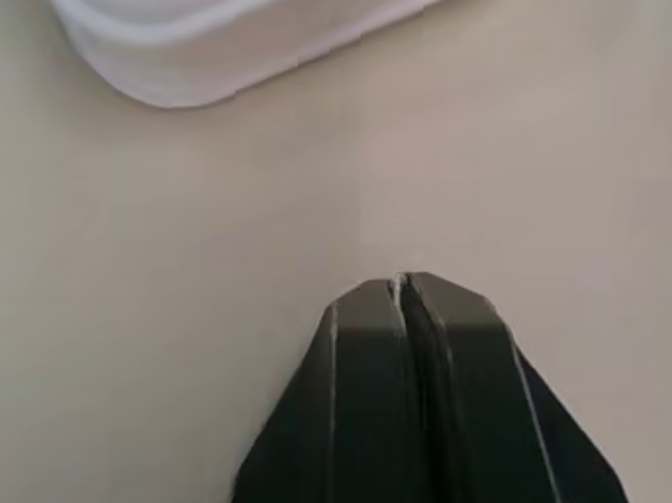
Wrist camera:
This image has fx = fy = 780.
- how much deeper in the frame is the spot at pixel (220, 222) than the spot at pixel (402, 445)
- Along the optical axis, the spot at pixel (220, 222) is offset behind the spot at pixel (402, 445) by 4.8 centimetres.
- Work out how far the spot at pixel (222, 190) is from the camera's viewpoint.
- The spot at pixel (222, 190) lies at roughly 11.2 centimetres from the camera.
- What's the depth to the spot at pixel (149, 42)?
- The spot at pixel (149, 42) lies at roughly 9.7 centimetres from the camera.
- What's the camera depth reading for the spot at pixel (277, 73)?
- In camera coordinates, the spot at pixel (277, 73) has a depth of 11.9 centimetres.
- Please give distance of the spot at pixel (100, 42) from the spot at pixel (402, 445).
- The straight-line distance between the spot at pixel (100, 42) and the spot at pixel (402, 445) is 6.7 centimetres.
